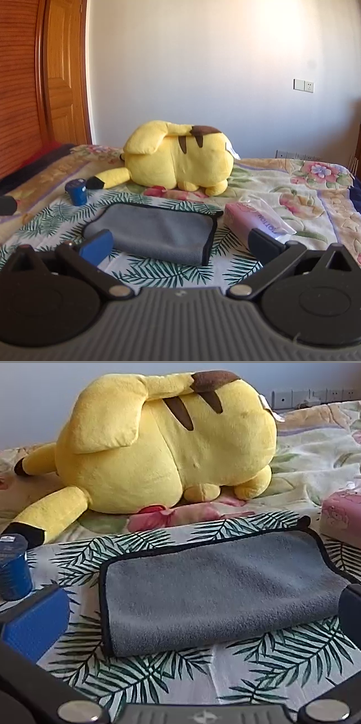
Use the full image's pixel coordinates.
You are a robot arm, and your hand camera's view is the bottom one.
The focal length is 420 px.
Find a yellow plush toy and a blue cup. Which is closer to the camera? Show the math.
Yellow plush toy: at (169, 445), depth ≈ 67.0 cm
Blue cup: at (9, 566), depth ≈ 44.6 cm
Comparison: 44.6 < 67.0
Closer: blue cup
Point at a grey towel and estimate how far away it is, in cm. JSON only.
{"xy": [214, 589], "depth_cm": 47.7}
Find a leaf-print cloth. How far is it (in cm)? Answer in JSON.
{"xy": [158, 670], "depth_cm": 38.4}
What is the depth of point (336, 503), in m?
0.550
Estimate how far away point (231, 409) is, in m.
0.677
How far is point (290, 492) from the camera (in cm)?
72.5
